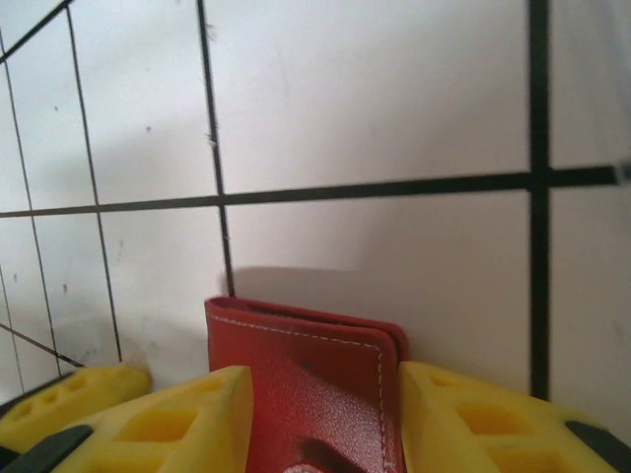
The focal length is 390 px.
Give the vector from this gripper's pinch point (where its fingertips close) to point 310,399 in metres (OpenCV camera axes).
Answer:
(-0.003, 0.009, 0.013)

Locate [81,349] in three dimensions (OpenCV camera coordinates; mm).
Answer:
(-148, 69, 245)

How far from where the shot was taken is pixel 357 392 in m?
0.097

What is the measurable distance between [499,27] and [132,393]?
0.204 meters

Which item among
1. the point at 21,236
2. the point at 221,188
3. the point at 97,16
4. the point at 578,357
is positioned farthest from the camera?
the point at 21,236

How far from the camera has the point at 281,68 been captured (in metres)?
0.114

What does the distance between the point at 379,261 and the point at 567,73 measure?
0.057 meters

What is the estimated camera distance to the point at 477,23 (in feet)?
0.264

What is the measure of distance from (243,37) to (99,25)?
0.313 feet

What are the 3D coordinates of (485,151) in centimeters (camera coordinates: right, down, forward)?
(3.7, -1.9, 8.4)

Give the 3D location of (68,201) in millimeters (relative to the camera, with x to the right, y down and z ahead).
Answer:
(-141, -22, 221)

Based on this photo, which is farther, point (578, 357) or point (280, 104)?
point (280, 104)

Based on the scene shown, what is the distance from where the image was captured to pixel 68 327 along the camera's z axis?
9.92 inches

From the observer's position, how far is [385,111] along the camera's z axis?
9.6 cm

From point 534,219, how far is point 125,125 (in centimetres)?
16.5

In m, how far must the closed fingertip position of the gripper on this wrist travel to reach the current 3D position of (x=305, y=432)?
0.026

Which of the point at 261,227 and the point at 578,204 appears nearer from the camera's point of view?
the point at 578,204

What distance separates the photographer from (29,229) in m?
0.269

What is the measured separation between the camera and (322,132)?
0.109 m

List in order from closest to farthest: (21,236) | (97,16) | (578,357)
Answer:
(578,357), (97,16), (21,236)

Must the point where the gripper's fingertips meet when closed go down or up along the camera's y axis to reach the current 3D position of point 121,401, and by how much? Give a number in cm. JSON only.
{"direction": "down", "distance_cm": 4.3}

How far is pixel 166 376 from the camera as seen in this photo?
0.601 ft

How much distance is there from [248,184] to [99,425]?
0.272 feet

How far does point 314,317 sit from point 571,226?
0.070m

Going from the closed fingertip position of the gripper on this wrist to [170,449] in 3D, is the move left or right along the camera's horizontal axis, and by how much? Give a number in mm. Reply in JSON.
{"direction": "left", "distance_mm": 24}

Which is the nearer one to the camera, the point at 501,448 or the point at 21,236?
the point at 501,448

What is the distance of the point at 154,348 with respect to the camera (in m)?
0.186
